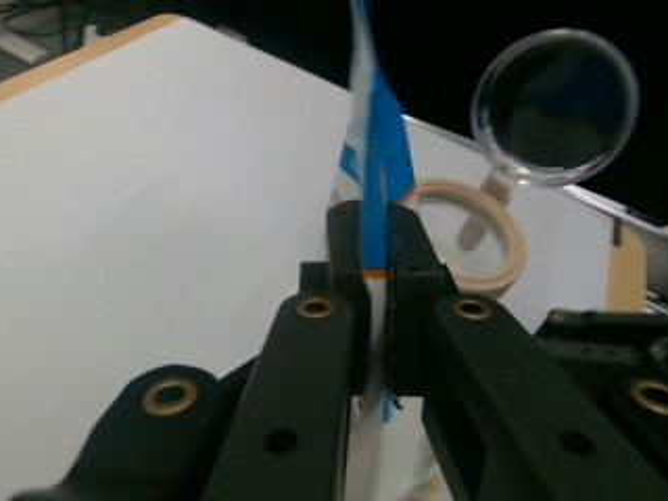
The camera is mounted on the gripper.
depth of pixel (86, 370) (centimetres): 24.8
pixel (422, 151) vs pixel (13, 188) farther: pixel (422, 151)
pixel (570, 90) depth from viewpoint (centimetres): 23.8
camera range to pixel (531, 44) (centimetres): 23.2
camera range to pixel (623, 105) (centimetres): 22.0
